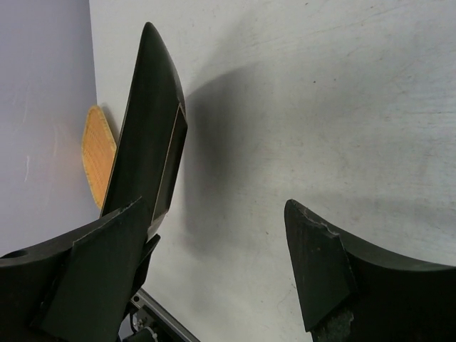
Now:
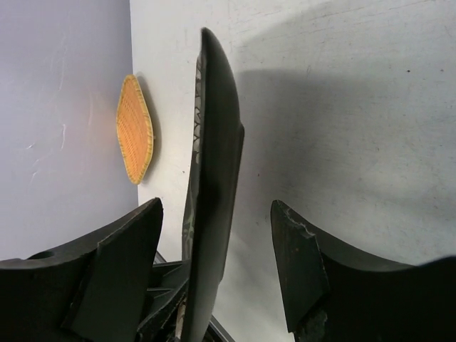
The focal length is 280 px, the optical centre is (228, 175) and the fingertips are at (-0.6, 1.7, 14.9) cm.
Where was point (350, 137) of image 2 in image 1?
[281, 137]
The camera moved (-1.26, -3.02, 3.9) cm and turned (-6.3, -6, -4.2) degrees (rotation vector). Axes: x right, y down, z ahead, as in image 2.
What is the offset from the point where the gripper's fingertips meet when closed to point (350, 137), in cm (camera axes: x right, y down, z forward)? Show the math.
In image 1: (281, 137)
Lens distortion: small
Corrected for the turn = (281, 137) rotated by (6.3, 6, 4.2) degrees = (318, 109)
Disparity in x = 318 - 350 = -32 px
Pixels from centre = 318 - 228 = 90 px
Depth = (focal length * move right - pixels from centre * move ahead) / disparity = (280 * (-1.26) - 90 * 3.9) / (-32) = (-352.8 - 351) / (-32) = -703.8 / (-32) = 22.0 cm
Right of the camera = (x - centre x) * depth / focal length = (350 - 228) * 22.0 / 280 = 9.6 cm
Down from the camera = (y - centre y) * depth / focal length = (137 - 175) * 22.0 / 280 = -3.0 cm
From the fingertips = (right, down, depth) - fingertips = (9.6, -3.0, 22.0) - (-0.6, 1.7, 14.9) = (10.2, -4.7, 7.1) cm
Is that point where the fingertips would close? no
